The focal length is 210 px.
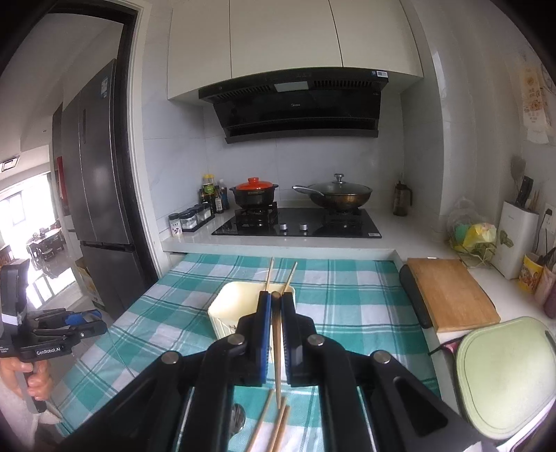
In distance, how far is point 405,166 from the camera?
1038 mm

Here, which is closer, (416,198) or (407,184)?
(416,198)

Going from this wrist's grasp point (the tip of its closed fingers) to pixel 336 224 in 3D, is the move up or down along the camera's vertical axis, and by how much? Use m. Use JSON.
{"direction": "up", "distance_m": 0.109}

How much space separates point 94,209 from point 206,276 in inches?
36.72

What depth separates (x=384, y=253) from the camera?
71.7 cm

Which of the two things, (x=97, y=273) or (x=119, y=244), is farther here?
(x=97, y=273)

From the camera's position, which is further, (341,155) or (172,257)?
(341,155)

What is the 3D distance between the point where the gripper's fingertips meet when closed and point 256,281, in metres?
0.58

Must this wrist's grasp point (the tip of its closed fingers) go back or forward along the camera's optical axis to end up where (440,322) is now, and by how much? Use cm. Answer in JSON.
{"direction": "forward", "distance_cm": 19.9}

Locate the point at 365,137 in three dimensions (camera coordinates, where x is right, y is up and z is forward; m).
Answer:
(0.531, 0.601, 1.063)

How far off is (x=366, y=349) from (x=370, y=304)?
164mm

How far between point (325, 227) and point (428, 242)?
47.1 cm

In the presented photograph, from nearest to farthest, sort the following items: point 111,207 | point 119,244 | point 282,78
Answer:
point 282,78
point 111,207
point 119,244

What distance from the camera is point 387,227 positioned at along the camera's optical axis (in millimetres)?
897

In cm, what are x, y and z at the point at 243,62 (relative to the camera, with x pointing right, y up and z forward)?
(-14.1, 81.2, 71.3)

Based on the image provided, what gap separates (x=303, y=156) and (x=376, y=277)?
33.28 inches

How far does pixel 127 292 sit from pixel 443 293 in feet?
5.22

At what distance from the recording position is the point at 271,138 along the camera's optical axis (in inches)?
47.05

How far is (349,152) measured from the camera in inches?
44.21

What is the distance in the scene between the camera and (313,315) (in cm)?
53.0

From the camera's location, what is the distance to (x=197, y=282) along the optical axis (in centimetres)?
71.0

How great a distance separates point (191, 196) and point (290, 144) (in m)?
0.67

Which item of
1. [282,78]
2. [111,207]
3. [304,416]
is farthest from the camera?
[111,207]

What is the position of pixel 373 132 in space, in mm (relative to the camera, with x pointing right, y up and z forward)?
(540, 587, 970)

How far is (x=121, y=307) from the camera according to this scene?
1271mm

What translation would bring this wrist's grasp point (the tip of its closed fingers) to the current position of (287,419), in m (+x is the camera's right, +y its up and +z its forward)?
(0.022, -0.277, 0.148)

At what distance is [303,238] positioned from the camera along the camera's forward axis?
0.86 m
